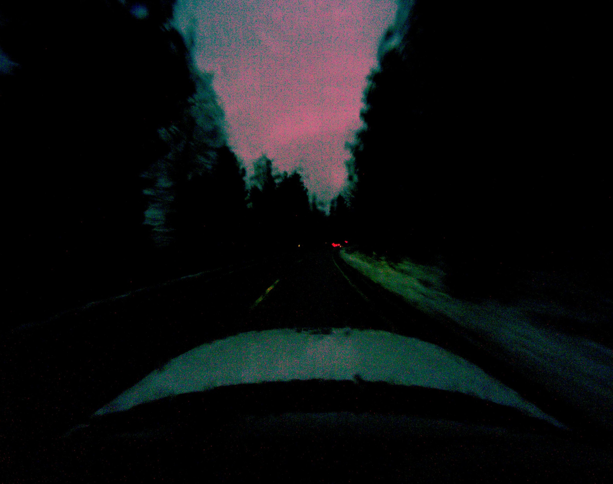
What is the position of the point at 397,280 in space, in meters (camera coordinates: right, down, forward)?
(3.34, 1.52, 8.82)

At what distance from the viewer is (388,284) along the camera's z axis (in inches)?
299

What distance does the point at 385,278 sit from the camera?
948cm

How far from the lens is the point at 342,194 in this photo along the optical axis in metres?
37.7

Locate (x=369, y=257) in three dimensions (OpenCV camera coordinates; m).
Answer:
(4.47, 1.24, 17.57)

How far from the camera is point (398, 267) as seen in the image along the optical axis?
1151cm

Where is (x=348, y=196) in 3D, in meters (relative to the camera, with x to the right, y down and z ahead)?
(6.24, -7.24, 37.98)

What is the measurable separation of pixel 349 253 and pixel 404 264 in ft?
53.7

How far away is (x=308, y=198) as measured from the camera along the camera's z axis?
78.4 metres

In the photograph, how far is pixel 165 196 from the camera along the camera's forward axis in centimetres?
1594

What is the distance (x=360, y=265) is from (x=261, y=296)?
895 centimetres

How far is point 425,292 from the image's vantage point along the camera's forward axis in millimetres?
6658

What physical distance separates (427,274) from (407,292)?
2.60m

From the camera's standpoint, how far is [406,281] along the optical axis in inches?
345

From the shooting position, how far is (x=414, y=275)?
9481 millimetres
